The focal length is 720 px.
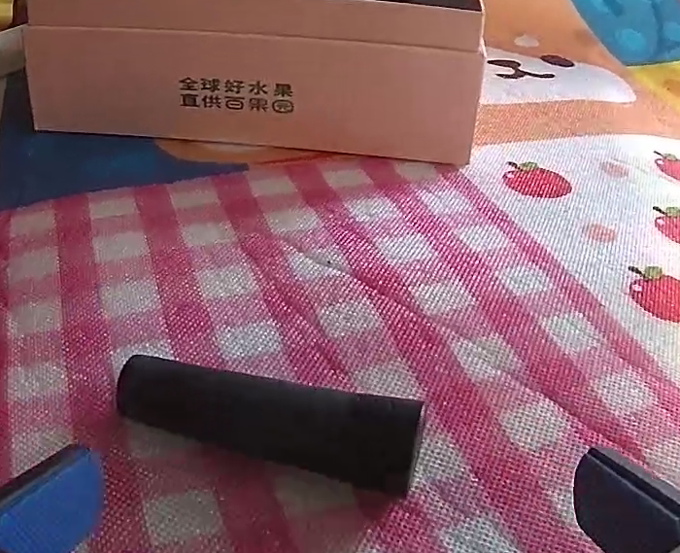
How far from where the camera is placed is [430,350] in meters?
0.207

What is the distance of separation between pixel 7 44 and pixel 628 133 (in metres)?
0.347

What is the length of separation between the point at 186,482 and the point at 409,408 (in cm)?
5.5

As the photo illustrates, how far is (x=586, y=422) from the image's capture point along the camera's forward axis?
185 mm

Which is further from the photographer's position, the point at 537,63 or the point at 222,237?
the point at 537,63

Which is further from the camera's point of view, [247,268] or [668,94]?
[668,94]

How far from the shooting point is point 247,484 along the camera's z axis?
0.165 m

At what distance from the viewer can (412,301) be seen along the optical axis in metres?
0.224

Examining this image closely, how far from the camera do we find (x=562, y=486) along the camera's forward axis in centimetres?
16.8

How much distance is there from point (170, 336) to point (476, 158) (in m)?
0.168

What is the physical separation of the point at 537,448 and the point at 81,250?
6.32 inches

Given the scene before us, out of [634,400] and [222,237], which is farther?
[222,237]

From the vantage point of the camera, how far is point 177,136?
1.009 feet

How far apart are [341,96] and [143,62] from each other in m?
0.085

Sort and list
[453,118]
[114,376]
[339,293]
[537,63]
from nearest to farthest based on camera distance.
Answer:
[114,376]
[339,293]
[453,118]
[537,63]

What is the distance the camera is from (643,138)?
13.86 inches

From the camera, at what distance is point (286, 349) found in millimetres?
205

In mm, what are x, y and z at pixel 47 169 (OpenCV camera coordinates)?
(-123, -45, 286)

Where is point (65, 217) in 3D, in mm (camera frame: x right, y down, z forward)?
(-101, -22, 255)

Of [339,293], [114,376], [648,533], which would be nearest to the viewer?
[648,533]

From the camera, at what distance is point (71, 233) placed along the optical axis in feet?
0.808

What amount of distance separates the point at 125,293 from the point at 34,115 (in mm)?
139

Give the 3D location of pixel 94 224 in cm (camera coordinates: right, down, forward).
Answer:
(-8.8, -1.9, 25.2)
